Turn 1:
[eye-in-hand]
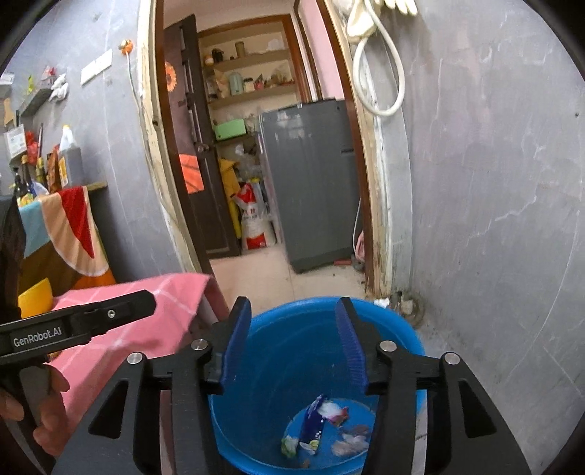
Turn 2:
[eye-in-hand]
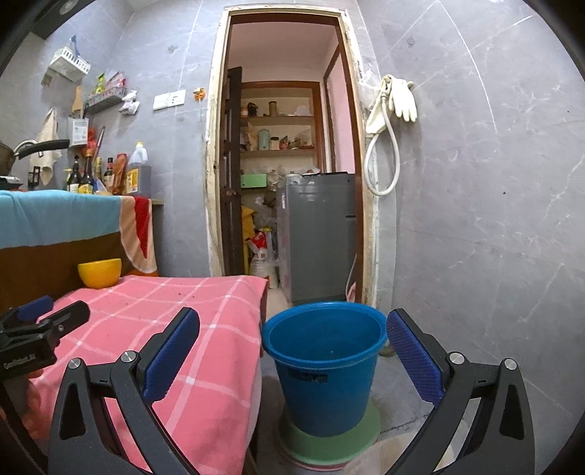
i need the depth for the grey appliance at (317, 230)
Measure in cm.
134.8
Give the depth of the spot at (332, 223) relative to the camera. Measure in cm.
135.7
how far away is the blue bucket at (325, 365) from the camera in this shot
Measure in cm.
31.9
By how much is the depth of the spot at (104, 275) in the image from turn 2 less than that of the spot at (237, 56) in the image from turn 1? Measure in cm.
102.1
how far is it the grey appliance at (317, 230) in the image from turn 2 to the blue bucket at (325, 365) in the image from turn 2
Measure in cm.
107.0
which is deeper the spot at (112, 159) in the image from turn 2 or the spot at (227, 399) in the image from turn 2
spot at (112, 159) in the image from turn 2
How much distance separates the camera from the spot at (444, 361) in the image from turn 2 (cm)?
6.2
